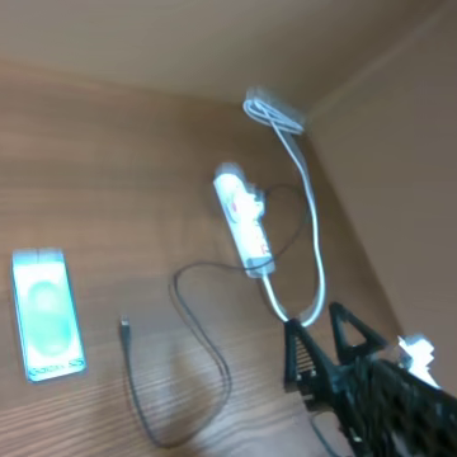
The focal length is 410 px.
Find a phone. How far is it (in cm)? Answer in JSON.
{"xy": [41, 286], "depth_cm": 51.4}
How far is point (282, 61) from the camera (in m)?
0.872
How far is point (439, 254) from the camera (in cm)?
85.6
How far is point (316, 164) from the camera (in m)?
1.038
